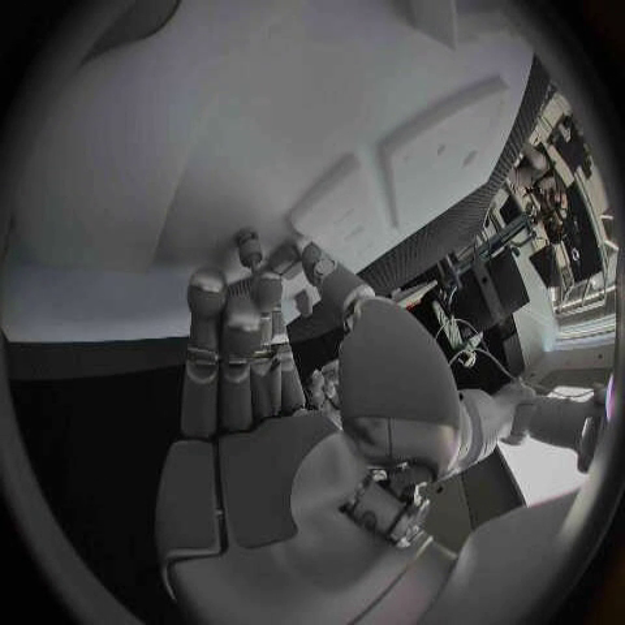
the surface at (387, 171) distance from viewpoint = 8.9 cm
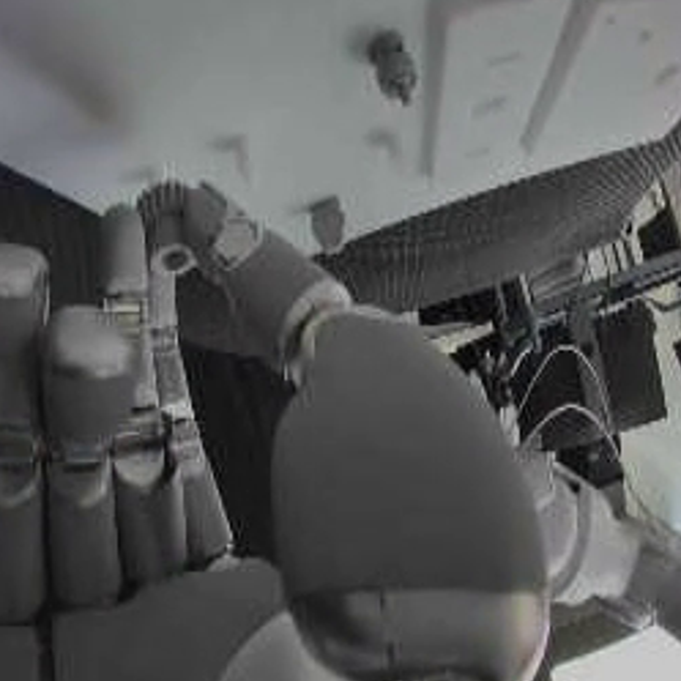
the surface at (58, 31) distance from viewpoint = 6.8 cm
